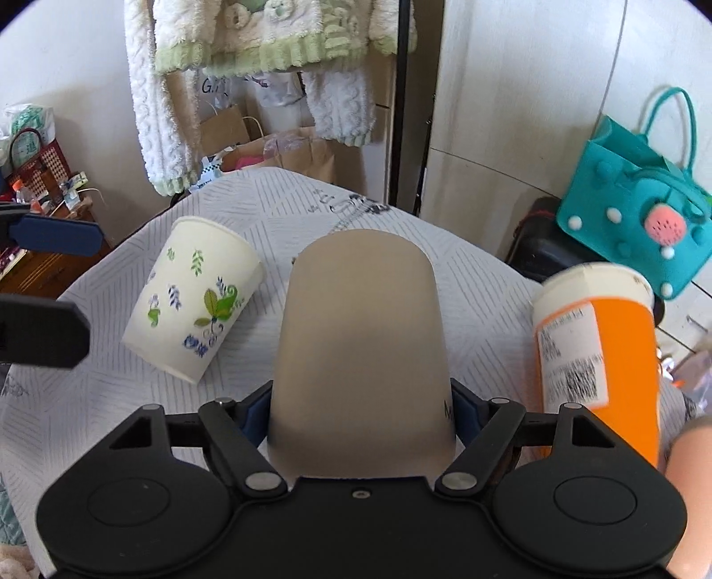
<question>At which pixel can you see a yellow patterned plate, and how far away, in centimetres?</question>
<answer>I can't answer that: there isn't a yellow patterned plate in the photo.</answer>
